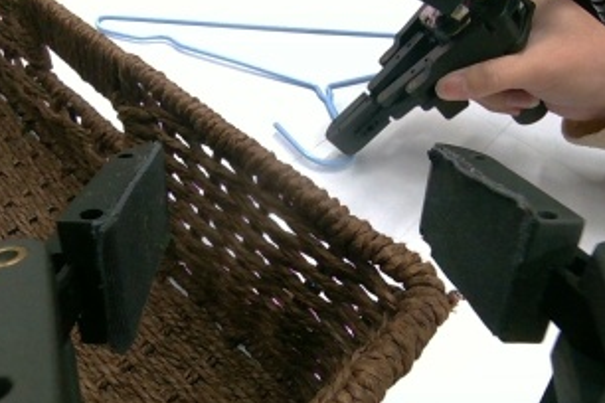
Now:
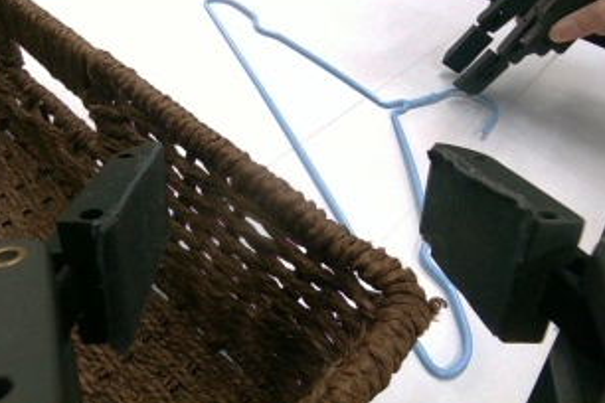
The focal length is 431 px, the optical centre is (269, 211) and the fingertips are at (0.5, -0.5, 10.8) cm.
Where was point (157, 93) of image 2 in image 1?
[186, 95]
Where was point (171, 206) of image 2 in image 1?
[196, 204]
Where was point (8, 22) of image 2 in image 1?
[41, 28]
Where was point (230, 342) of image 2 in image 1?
[248, 338]
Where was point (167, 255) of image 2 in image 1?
[190, 252]
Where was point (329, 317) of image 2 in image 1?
[349, 309]
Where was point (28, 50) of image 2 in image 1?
[59, 54]
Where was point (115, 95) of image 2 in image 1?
[144, 97]
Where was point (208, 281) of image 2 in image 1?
[230, 277]
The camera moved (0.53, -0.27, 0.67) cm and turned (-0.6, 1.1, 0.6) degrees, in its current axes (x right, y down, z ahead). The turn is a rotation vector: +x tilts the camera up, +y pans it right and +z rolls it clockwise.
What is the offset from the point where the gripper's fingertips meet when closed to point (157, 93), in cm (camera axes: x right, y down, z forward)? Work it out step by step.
Match in image 1: (186, 95)
Lens distortion: small
Corrected for the turn = (186, 95) rotated by (0.6, -1.1, -0.6) degrees = (176, 91)
Disparity in x = 176 - 157 = 19 px
Pixels from centre = 176 - 269 = -93 px
Depth = (focal length * move right - pixels from centre * move ahead) / disparity = (431 * 0.53 - (-93) * 0.67) / 19 = (228.43 - (-62.31)) / 19 = 290.74 / 19 = 15.3 cm
Right of the camera = (x - centre x) * depth / focal length = (157 - 269) * 15.3 / 431 = -4.0 cm
Down from the camera = (y - centre y) * depth / focal length = (93 - 211) * 15.3 / 431 = -4.2 cm
From the fingertips = (right, down, depth) - fingertips = (-4.0, -4.2, 15.3) - (0.5, -0.5, 10.8) = (-4.5, -3.7, 4.5) cm
Is that point where the fingertips would close? no
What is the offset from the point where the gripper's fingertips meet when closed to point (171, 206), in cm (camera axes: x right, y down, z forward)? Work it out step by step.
Match in image 1: (196, 204)
Lens distortion: small, but the parallax is too slight for a reliable depth
Estimated depth ≈ 17.2 cm
Right of the camera = (x - centre x) * depth / focal length = (171 - 269) * 17.2 / 431 = -3.9 cm
Down from the camera = (y - centre y) * depth / focal length = (206 - 211) * 17.2 / 431 = -0.2 cm
From the fingertips = (right, down, depth) - fingertips = (-3.9, -0.2, 17.2) - (0.5, -0.5, 10.8) = (-4.4, 0.3, 6.4) cm
Is that point where the fingertips would close? no
